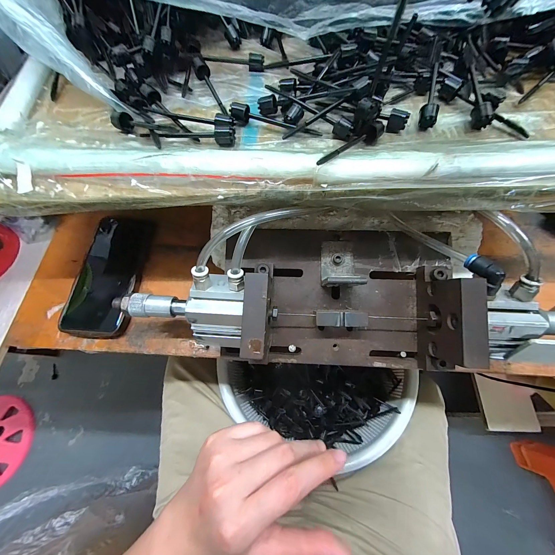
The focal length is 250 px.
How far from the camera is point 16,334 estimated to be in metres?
0.31

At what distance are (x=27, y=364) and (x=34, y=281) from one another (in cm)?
99.1

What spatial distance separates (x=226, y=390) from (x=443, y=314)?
36.6 cm

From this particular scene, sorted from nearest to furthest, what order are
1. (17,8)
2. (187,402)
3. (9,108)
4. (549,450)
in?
(17,8) < (9,108) < (187,402) < (549,450)

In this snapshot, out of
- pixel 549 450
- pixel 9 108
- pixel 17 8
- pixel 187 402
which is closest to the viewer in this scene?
pixel 17 8

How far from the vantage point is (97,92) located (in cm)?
22.2

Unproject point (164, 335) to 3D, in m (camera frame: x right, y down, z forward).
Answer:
(-0.137, 0.070, 0.298)

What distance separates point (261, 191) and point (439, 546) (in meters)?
0.49

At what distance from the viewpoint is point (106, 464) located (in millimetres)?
903

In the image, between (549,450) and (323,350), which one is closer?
(323,350)

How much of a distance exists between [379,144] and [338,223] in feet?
0.31

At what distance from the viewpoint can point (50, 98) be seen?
10.33 inches

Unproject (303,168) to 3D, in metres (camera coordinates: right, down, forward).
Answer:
(0.020, -0.085, 0.192)

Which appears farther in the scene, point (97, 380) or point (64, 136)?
point (97, 380)

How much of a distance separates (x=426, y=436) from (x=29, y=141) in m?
0.63

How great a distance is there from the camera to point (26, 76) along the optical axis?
10.27 inches

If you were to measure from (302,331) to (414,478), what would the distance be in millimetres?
303

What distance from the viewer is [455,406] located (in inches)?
33.57

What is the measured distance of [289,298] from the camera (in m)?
0.27

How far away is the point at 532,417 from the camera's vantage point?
0.71 metres

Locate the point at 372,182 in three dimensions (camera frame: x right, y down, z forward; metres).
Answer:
(0.075, -0.075, 0.193)

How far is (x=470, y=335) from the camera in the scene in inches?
7.54

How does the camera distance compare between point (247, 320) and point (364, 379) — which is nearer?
point (247, 320)
